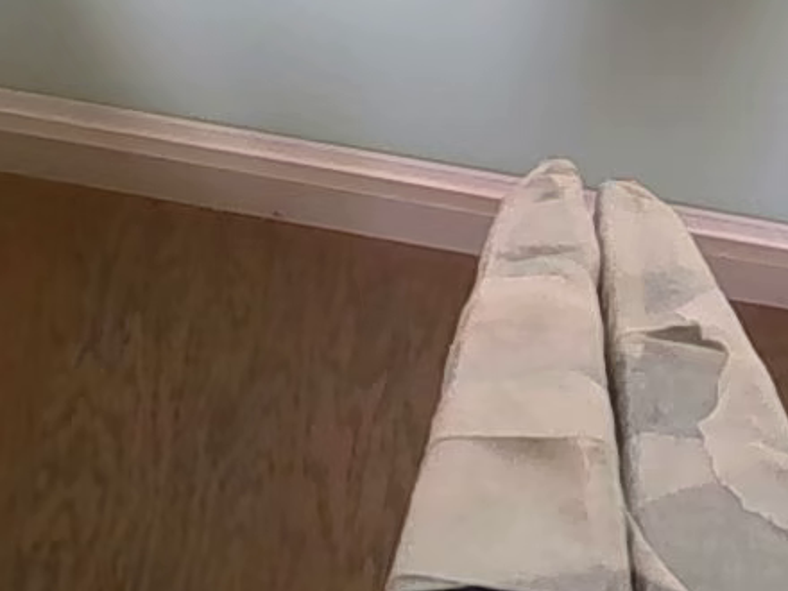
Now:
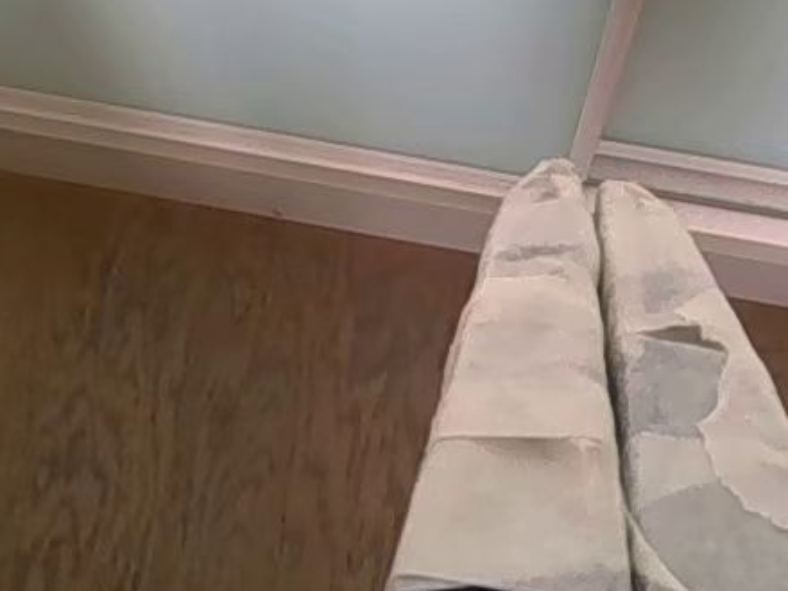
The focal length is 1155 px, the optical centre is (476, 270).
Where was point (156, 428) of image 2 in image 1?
[156, 430]
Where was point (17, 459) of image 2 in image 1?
[16, 461]
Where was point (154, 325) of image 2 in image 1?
[155, 326]
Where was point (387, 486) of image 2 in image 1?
[388, 488]
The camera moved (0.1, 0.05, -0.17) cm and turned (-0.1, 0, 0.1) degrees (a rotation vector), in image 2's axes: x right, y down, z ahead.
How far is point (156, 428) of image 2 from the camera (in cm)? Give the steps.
Same point in image 1: (156, 430)
Lens distortion: small
Corrected for the turn = (156, 430) rotated by (0.1, 0, -0.1) degrees = (156, 429)
Parallax in y = 429 - 428 = 1 px, too small to triangulate
Depth ~ 77.9 cm
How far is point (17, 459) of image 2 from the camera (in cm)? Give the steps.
Same point in image 1: (16, 461)
Lens distortion: small
Corrected for the turn = (16, 461) rotated by (0.1, 0, -0.1) degrees = (16, 460)
Parallax in x = 16 - 17 = -1 px, too small to triangulate
Depth ~ 76.1 cm
